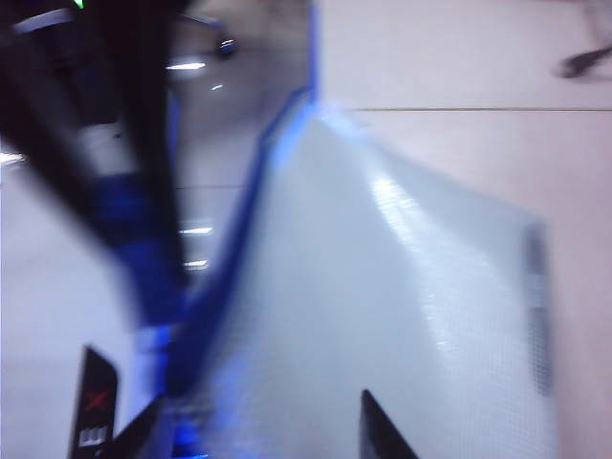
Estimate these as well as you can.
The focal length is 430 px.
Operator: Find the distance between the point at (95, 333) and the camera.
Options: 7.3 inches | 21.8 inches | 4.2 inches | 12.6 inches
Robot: 12.6 inches
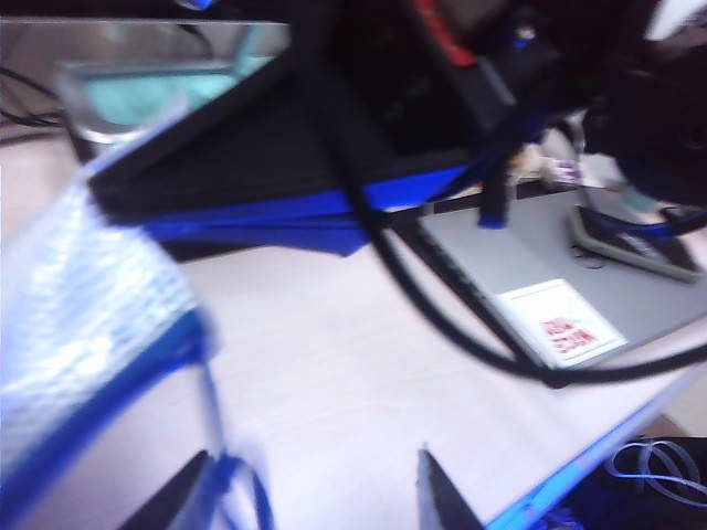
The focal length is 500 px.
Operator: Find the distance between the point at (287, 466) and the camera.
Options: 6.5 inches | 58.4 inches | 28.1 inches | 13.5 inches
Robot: 13.5 inches
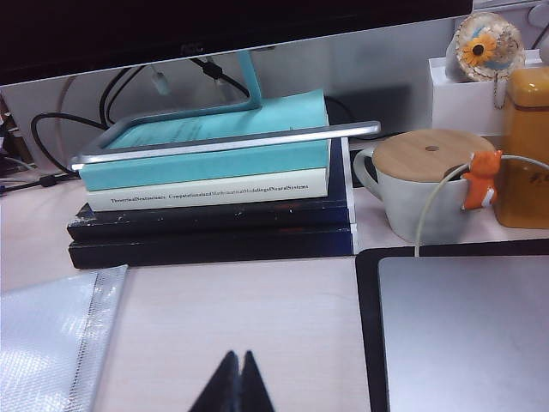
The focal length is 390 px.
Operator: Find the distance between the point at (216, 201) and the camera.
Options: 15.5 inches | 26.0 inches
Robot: 15.5 inches
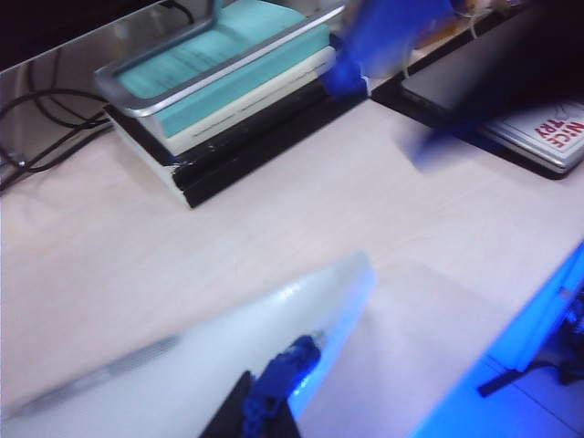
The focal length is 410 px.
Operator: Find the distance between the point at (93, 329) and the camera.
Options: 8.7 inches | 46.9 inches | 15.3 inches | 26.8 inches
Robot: 15.3 inches
